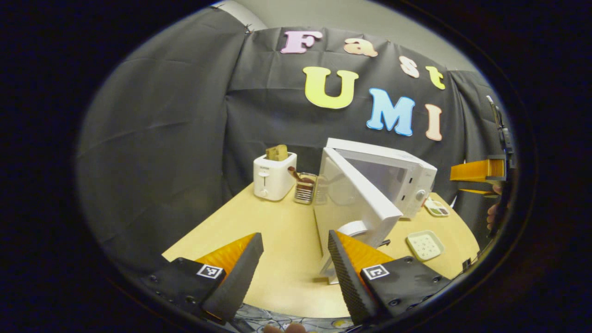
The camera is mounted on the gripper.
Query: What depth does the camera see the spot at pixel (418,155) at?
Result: It's about 0.818 meters away.
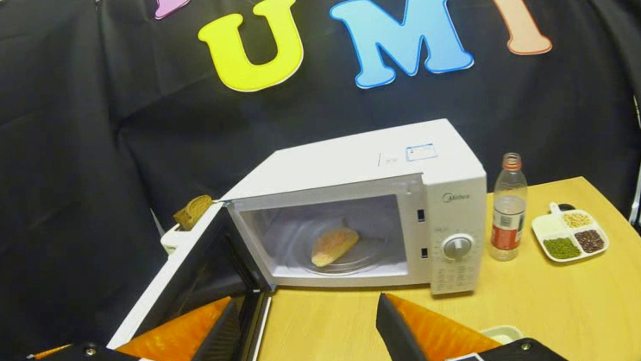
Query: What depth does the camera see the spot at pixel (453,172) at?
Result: It's about 0.319 meters away.
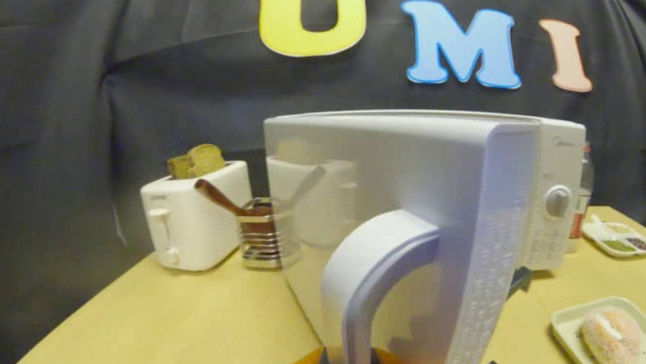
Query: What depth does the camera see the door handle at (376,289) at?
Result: It's about 0.089 meters away.
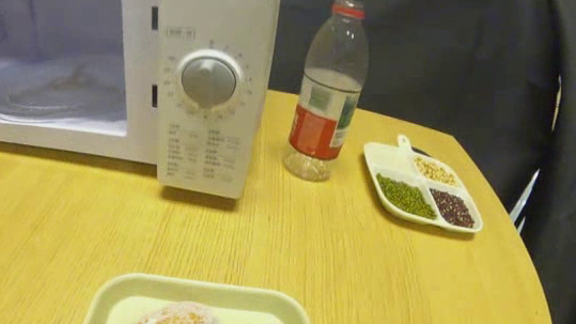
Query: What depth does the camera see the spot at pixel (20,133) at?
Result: It's about 0.291 meters away.
